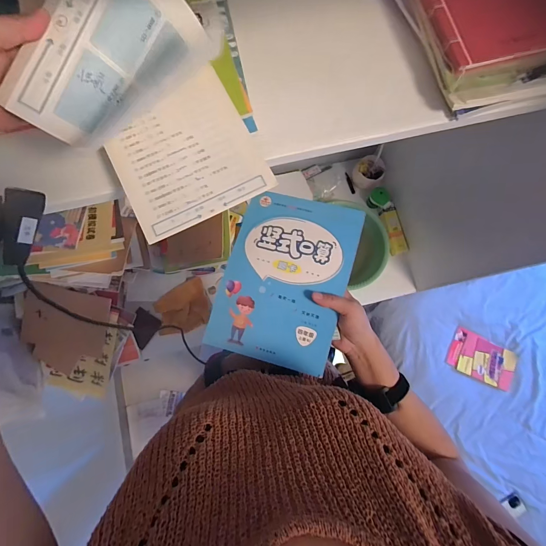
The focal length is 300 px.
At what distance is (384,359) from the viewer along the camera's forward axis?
41.3 cm

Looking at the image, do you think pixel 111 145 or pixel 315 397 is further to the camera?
pixel 111 145

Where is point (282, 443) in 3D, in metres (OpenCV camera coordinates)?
(0.008, 0.146, 0.258)

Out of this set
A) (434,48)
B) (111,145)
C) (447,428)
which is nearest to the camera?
(111,145)

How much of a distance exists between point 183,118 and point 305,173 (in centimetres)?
71.0

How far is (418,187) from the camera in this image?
2.906 ft

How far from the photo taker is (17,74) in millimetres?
245

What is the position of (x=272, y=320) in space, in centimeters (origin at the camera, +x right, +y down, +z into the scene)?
(-0.1, 6.5, 41.1)

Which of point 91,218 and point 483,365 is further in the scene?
point 483,365

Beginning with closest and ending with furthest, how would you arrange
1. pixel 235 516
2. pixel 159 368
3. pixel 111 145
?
pixel 235 516 < pixel 111 145 < pixel 159 368

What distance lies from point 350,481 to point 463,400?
1237 mm

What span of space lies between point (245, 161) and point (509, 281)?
4.469 ft

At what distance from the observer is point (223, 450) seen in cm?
25.0

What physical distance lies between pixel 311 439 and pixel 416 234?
84.2 cm

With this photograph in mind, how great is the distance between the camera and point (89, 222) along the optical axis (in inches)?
32.26

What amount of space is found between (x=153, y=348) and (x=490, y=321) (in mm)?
1466

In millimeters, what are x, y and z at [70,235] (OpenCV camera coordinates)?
(-530, -97, 788)

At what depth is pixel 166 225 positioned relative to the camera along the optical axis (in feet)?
1.151

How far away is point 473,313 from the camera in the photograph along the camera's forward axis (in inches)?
49.44

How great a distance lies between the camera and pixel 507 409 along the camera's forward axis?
119.0 cm

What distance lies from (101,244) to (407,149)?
35.77 inches

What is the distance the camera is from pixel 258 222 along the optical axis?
17.18 inches

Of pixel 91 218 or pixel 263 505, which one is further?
pixel 91 218
